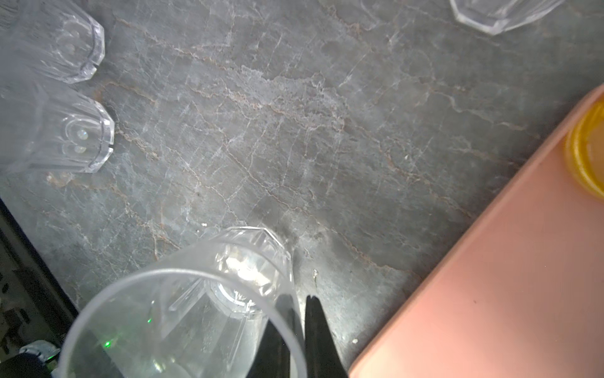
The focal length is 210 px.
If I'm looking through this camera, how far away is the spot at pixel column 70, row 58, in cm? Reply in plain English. The depth of the spot at pixel column 70, row 58 is 19.5 centimeters.
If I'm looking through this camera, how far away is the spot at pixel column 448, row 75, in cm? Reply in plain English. The depth of the spot at pixel column 448, row 75 is 14.4 centimeters.
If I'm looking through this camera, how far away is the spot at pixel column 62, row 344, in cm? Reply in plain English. The depth of the spot at pixel column 62, row 344 is 18.9 centimeters.
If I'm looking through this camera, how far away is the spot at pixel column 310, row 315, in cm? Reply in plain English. The depth of the spot at pixel column 310, row 315 is 8.0 centimeters.
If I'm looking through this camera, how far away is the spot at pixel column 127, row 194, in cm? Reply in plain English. The depth of the spot at pixel column 127, row 194 is 19.4 centimeters.
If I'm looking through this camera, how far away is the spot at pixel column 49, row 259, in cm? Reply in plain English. The depth of the spot at pixel column 49, row 259 is 21.0 centimeters.
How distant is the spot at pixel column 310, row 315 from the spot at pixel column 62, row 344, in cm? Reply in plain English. Measured point to point, the spot at pixel column 62, row 344 and the spot at pixel column 310, row 315 are 25.6 centimeters apart.
